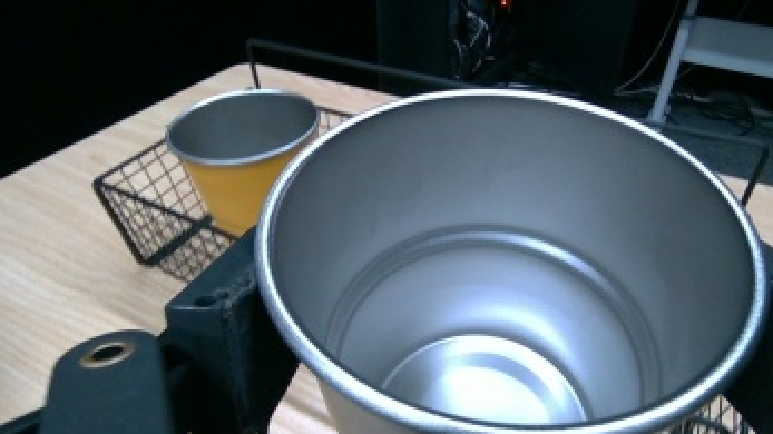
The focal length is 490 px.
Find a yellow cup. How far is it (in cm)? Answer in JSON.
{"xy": [241, 132], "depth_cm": 31.9}
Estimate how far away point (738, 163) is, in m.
1.569
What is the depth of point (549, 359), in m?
0.124
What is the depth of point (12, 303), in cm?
32.5
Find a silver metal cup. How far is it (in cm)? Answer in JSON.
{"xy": [513, 277], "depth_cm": 12.1}
